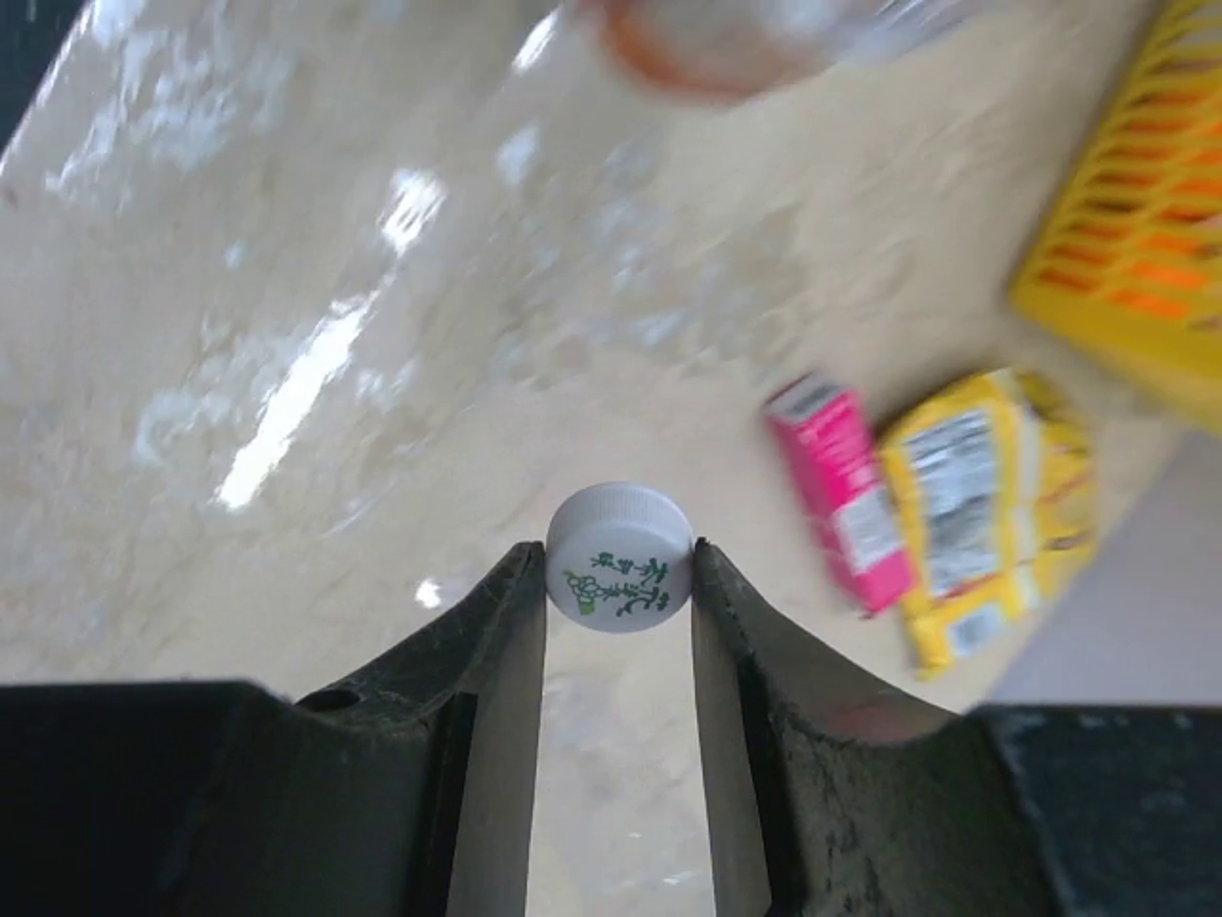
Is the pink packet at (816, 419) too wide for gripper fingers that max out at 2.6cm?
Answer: Yes
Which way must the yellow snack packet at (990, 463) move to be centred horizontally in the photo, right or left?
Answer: Left
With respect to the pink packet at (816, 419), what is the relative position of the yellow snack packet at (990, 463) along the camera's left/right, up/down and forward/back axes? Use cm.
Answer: 11.9cm right, then 2.2cm down, then 5.9cm forward
